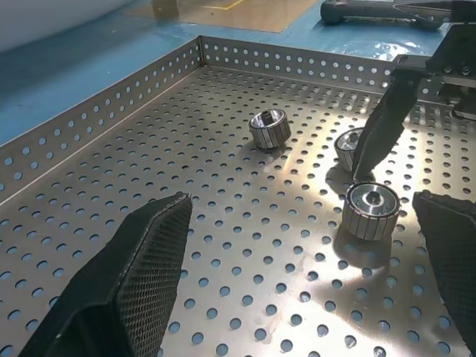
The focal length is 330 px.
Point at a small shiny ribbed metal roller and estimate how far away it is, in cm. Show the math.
Position in the image: (371, 208)
Opposite edges: (365, 240), (376, 184)
Span in the image = sqrt((376 - 365)^2 + (240 - 184)^2) = 57 px
Real span ≈ 3.8 cm
Distance = focal length * real span / span in the image = 330 * 3.8 / 57 = 22.0 cm
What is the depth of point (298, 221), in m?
0.232
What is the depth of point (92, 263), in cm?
6.5
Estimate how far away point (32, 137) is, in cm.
26.4
